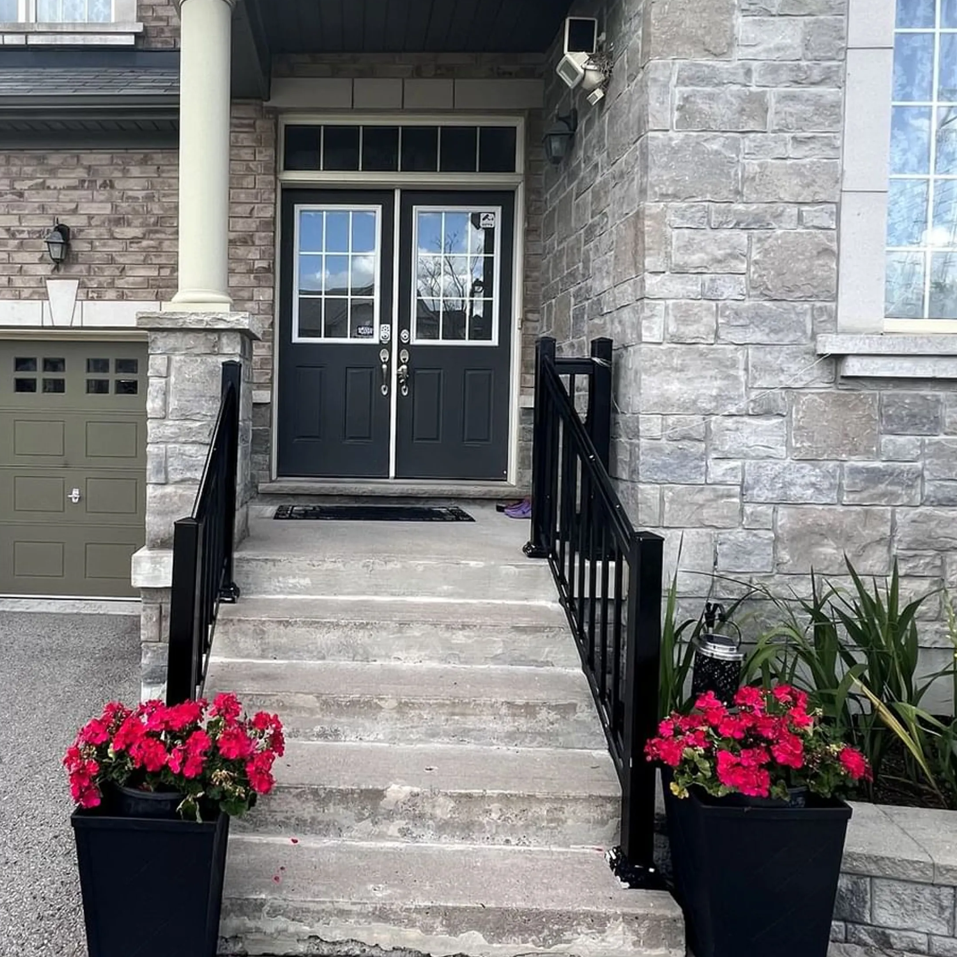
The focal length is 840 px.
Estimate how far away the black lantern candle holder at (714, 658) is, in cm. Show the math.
Edge pixels: (723, 604), (715, 694)
Physical size: about 28.4 cm
Apparent size = sqrt((723 - 715)^2 + (694 - 604)^2) = 90 px
Depth = focal length * physical size / apparent size = 840 * 28.4 / 90 = 265.1 cm
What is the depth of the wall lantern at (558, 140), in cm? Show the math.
Edge pixels: (570, 109), (557, 164)
Physical size: about 30.2 cm
Apparent size = sqrt((570 - 557)^2 + (164 - 109)^2) = 57 px
Depth = focal length * physical size / apparent size = 840 * 30.2 / 57 = 445.1 cm
